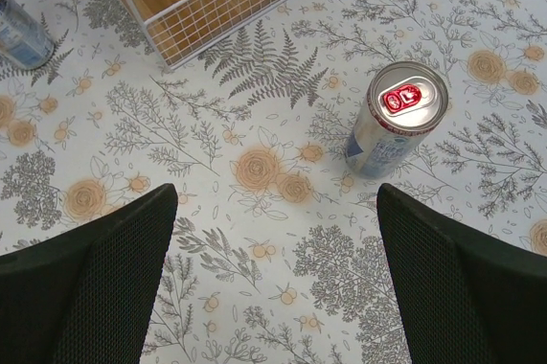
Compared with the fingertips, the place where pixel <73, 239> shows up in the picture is lower.
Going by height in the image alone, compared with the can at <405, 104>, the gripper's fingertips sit lower.
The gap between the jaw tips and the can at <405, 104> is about 13.3 cm.
